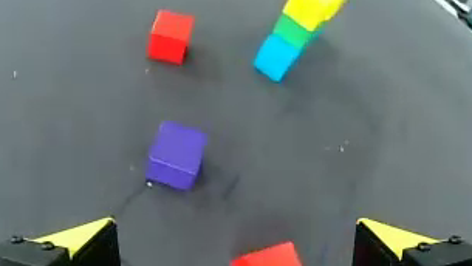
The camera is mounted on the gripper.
Query: 14 mm wide hole, the purple cube pass or not
Reply YES or NO.
Result: NO
